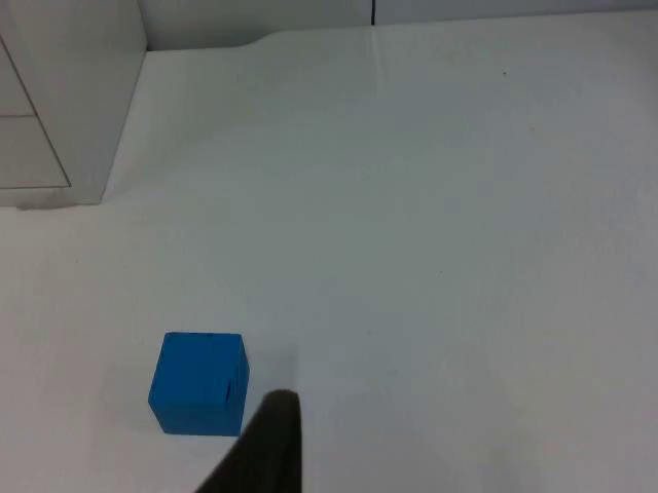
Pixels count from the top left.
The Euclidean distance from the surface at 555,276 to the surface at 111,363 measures 13.4 inches.
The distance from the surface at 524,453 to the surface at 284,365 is 6.7 inches.
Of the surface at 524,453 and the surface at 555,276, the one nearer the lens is the surface at 524,453.
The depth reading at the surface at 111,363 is 17.8 inches.
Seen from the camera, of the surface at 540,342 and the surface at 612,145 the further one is the surface at 612,145.
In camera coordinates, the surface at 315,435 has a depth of 16.1 inches.
